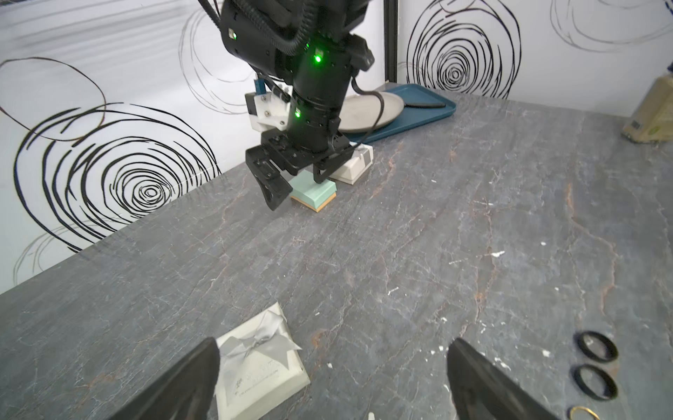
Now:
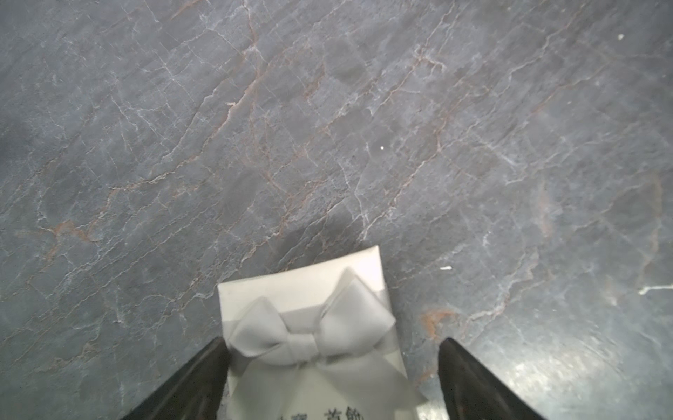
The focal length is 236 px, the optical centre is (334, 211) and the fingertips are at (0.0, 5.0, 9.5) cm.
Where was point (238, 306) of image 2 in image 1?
[221, 343]
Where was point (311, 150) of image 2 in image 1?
[252, 286]
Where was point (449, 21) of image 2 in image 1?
[304, 226]
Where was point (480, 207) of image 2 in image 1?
[326, 284]
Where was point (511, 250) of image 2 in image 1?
[341, 296]
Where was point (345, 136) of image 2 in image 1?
[268, 276]
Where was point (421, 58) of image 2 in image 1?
[295, 240]
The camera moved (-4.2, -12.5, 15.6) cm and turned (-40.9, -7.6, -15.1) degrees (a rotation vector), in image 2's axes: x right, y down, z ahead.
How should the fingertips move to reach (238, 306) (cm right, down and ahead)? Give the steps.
Same point in image 1: (221, 343)
Lens distortion: small
Without the rotation = (221, 343) rotated by (40.9, 7.6, 15.1) degrees = (260, 136)
Disparity in y = 136 - 306 = -170 px
Pixels from centre = 136 - 211 = -75 px
Depth = (focal length * move down - pixels from centre * move ahead) / disparity = (236 * (-12.5) - (-75) * 15.6) / (-170) = (-2950 - (-1170)) / (-170) = -1780 / (-170) = 10.5 cm
Right of the camera: about -4.3 cm
Down from the camera: about 4.0 cm
Offset = (right, down, depth) - fingertips = (-4.3, 4.0, 10.5) - (0.0, 5.0, 9.5) = (-4.3, -1.0, 1.0) cm
Between the fingers? maybe
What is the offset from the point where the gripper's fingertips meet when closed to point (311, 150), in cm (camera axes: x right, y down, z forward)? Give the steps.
Same point in image 1: (252, 286)
Lens distortion: small, but non-square pixels can throw off triangulation
Depth by eye: about 14.7 cm
Right of the camera: about -1.5 cm
Down from the camera: about -3.5 cm
Offset = (right, down, depth) - fingertips = (-1.5, -3.5, 14.7) - (0.0, 5.0, 9.5) = (-1.5, -8.5, 5.2) cm
Between the fingers? no
